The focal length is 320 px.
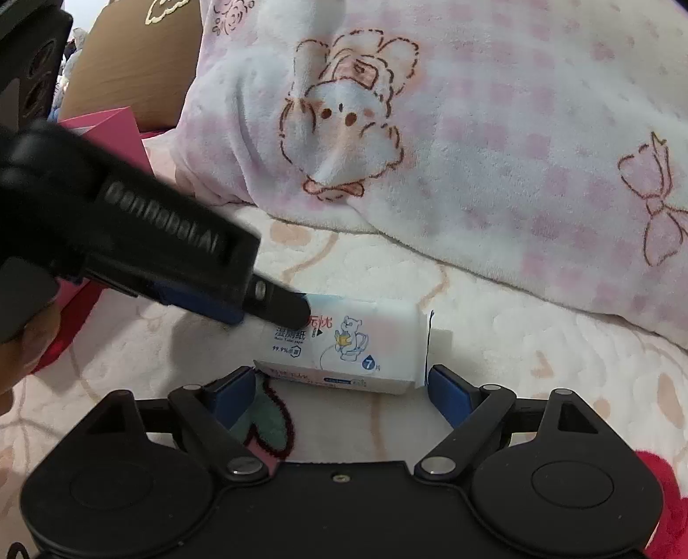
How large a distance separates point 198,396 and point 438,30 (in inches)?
9.29

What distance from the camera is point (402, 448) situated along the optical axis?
131 millimetres

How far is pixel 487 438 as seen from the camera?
6.4 cm

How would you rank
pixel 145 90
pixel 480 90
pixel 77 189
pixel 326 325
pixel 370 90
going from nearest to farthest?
pixel 77 189
pixel 326 325
pixel 480 90
pixel 370 90
pixel 145 90

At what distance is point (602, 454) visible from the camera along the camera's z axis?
1.79 inches

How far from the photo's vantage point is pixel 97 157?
54mm

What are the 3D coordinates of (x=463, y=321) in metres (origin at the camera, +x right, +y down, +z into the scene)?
(0.067, 0.023, 0.174)

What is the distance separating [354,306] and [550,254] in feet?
0.41

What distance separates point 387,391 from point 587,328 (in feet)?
0.44

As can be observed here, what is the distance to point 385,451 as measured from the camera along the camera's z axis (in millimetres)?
131

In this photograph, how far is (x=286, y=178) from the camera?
0.762 ft

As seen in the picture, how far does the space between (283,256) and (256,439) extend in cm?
12.1

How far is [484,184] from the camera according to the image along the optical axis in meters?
0.17

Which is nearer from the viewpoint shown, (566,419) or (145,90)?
(566,419)

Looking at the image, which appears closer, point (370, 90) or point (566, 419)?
point (566, 419)

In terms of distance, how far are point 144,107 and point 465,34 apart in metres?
0.47

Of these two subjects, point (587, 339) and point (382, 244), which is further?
point (382, 244)

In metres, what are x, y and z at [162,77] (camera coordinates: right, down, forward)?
(-0.256, -0.293, 0.349)

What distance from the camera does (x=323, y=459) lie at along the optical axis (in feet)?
0.43

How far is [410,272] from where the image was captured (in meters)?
0.20

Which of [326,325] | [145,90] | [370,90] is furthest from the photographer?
[145,90]

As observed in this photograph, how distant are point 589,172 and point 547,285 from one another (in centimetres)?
7.4

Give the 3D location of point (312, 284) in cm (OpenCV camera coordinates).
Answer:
(-1.9, 0.3, 19.8)
